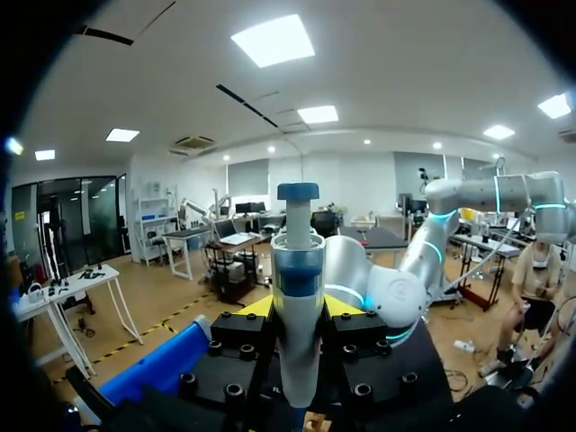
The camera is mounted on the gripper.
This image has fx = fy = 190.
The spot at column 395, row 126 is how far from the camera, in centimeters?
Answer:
Roughly 301.0 centimeters.
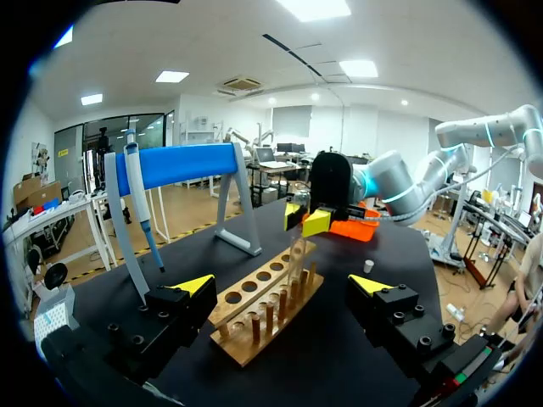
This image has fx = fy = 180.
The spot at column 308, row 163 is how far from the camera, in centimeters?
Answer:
Roughly 259.2 centimeters.
